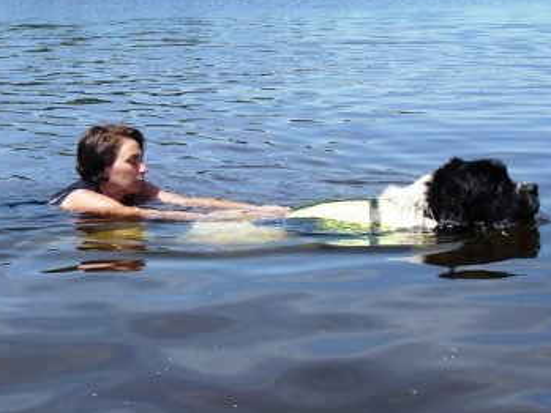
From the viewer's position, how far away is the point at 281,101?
13.3 meters

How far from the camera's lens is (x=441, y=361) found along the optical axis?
4489 millimetres

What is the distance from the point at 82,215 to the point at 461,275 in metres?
2.71

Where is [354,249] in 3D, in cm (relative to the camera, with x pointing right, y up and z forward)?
(46, -25, 640)

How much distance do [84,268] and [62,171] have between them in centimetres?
348

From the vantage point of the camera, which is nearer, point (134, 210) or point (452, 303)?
point (452, 303)

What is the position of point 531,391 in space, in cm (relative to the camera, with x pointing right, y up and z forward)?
(96, -70, 418)

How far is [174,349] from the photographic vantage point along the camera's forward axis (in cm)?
463

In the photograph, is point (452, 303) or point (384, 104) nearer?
point (452, 303)

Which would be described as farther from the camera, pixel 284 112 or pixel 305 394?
pixel 284 112

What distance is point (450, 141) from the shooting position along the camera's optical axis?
33.7ft

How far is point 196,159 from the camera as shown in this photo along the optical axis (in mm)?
9731

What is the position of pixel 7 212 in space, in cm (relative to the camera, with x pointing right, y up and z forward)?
(-188, -4, 746)

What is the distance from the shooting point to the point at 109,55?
1997 cm

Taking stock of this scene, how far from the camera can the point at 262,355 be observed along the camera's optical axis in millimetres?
4558

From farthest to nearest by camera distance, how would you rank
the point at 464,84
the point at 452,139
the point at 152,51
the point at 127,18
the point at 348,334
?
1. the point at 127,18
2. the point at 152,51
3. the point at 464,84
4. the point at 452,139
5. the point at 348,334

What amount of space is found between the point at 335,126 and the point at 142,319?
256 inches

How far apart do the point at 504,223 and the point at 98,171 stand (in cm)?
275

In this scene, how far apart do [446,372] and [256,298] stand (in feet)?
4.31

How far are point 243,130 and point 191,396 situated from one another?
7.32 m

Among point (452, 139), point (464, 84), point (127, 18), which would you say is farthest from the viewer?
point (127, 18)

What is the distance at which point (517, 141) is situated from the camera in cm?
1018

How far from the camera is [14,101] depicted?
1363 cm
